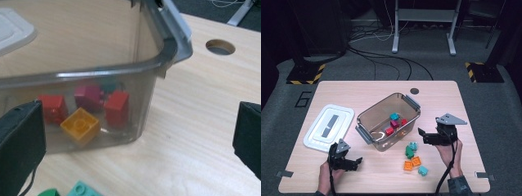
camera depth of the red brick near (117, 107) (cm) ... 20
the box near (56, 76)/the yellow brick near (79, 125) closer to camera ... box
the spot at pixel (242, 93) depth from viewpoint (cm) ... 32
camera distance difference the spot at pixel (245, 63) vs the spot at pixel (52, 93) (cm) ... 20
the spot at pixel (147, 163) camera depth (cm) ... 24
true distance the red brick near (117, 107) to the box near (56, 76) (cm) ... 7
